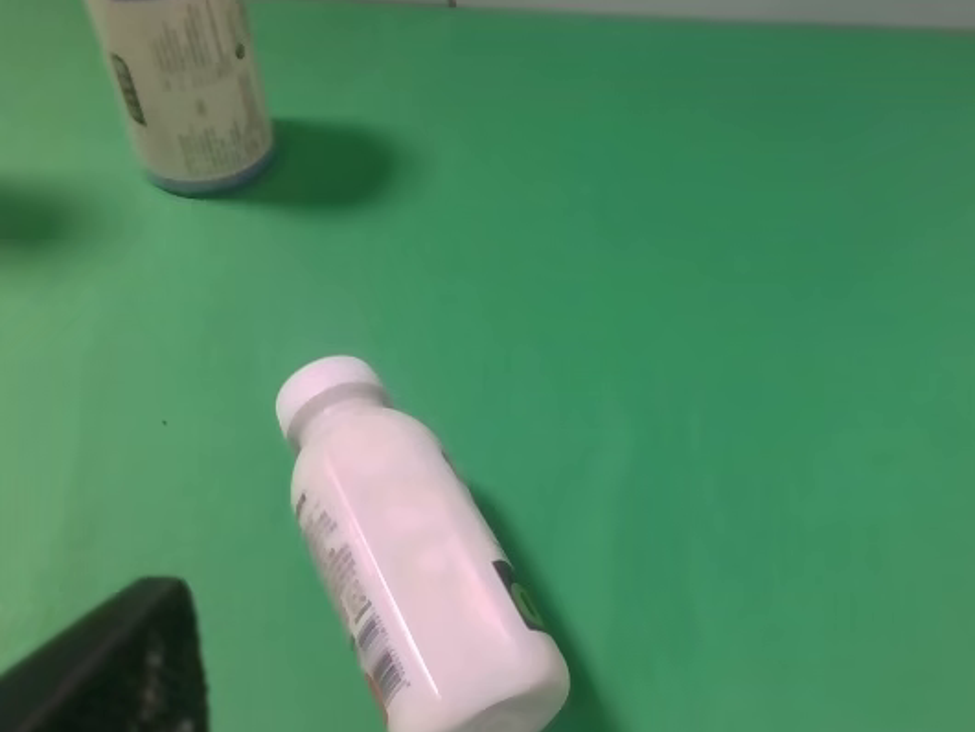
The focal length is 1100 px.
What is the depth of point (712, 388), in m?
0.437
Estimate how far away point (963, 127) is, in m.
0.566
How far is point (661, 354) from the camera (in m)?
0.449
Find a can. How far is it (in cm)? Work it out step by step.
Location: (177, 50)
Edge pixels: (108, 66), (249, 37)
Size in the image = √((249 - 108)² + (66 - 37)²) = 144 px
Real size ≈ 5.7 cm
Distance = focal length · real size / size in the image = 1100 · 5.7 / 144 = 43.5 cm
